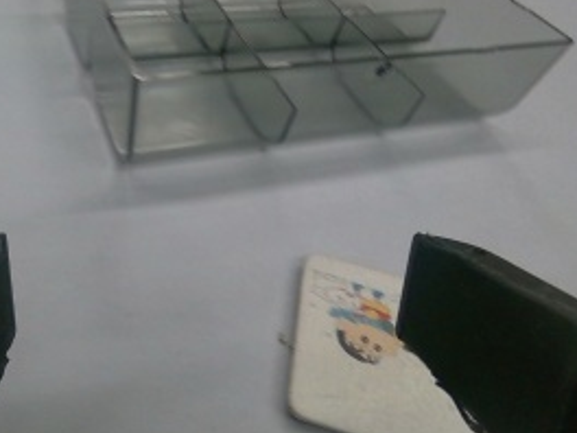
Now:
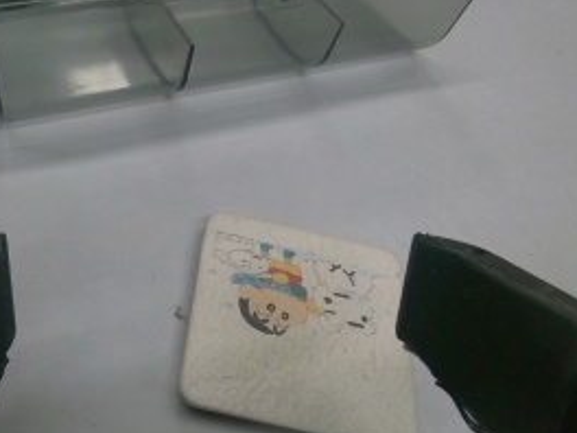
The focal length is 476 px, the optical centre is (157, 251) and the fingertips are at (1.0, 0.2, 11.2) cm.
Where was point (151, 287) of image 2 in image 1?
[257, 315]
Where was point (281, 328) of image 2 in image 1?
[374, 358]
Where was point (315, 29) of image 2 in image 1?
[395, 99]
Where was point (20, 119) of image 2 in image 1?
[139, 162]
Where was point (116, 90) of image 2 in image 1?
[221, 142]
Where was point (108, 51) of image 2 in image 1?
[214, 110]
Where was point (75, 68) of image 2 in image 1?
[187, 123]
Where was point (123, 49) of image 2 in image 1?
[225, 109]
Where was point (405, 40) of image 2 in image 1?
[474, 109]
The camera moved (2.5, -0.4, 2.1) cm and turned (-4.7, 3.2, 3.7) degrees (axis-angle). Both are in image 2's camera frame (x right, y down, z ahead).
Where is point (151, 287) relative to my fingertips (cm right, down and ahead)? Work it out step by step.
Match in image 1: (257, 315)
Lens distortion: small
Without the rotation = (257, 315) rotated by (4.7, -3.2, -3.7) degrees = (232, 270)
Shift in x = 232 - 151 = 81 px
Pixels from centre = 232 - 157 = 75 px
Depth = (focal length · move right - pixels from centre · move ahead) / shift = (476 · 2.5 - 75 · 2.1) / 81 = (1190 - 157.5) / 81 = 1032.5 / 81 = 12.7 cm
Right of the camera = (x - centre x) · depth / focal length = (151 - 157) · 12.7 / 476 = -0.2 cm
Down from the camera = (y - centre y) · depth / focal length = (287 - 251) · 12.7 / 476 = 1.0 cm
Offset = (right, down, depth) - fingertips = (-0.2, 1.0, 12.7) - (1.0, 0.2, 11.2) = (-1.2, 0.8, 1.5) cm
Between the fingers? maybe
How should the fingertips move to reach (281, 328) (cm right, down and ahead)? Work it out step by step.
Match in image 1: (374, 358)
Lens distortion: small
Without the rotation = (374, 358) rotated by (4.7, -3.2, -3.7) degrees = (345, 303)
Shift in x = 345 - 281 = 64 px
Pixels from centre = 345 - 157 = 188 px
Depth = (focal length · move right - pixels from centre · move ahead) / shift = (476 · 2.5 - 188 · 2.1) / 64 = (1190 - 394.8) / 64 = 795.2 / 64 = 12.4 cm
Right of the camera = (x - centre x) · depth / focal length = (281 - 157) · 12.4 / 476 = 3.2 cm
Down from the camera = (y - centre y) · depth / focal length = (328 - 251) · 12.4 / 476 = 2.0 cm
Offset = (right, down, depth) - fingertips = (3.2, 2.0, 12.4) - (1.0, 0.2, 11.2) = (2.2, 1.8, 1.2) cm
Between the fingers? no
